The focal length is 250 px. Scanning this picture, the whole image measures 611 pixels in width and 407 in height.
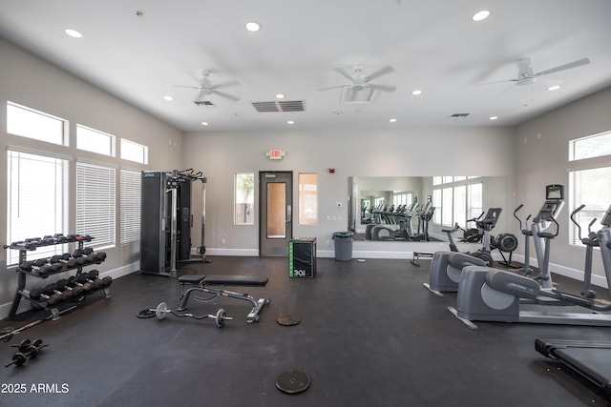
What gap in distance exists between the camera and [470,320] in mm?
3041

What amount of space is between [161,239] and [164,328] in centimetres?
249

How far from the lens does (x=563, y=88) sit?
4.21 meters

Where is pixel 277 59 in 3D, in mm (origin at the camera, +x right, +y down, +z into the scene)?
(-382, -1954, 3455)

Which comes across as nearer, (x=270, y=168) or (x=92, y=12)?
(x=92, y=12)

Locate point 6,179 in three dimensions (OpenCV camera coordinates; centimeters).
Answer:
(-361, -29, 308)

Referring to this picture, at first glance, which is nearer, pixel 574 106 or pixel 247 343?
pixel 247 343

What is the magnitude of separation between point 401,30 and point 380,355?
3407 mm

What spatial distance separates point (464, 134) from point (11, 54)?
326 inches

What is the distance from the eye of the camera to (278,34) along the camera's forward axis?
2934 mm

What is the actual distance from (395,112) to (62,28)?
5.26m

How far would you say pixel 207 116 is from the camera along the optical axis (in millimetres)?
5637

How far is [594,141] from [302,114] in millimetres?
5341

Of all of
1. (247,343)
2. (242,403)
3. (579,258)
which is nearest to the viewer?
(242,403)

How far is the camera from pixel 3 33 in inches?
115

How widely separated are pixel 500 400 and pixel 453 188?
550 cm

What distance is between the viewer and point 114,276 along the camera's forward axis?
15.4 ft

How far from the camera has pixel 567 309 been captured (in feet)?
11.4

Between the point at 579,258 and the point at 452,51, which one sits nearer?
the point at 452,51

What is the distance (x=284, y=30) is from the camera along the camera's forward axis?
287cm

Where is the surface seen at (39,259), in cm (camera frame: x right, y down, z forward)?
(-329, 70, 316)

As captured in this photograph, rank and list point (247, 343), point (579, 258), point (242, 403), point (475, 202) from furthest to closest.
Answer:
point (475, 202) → point (579, 258) → point (247, 343) → point (242, 403)

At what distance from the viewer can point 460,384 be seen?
1.99m
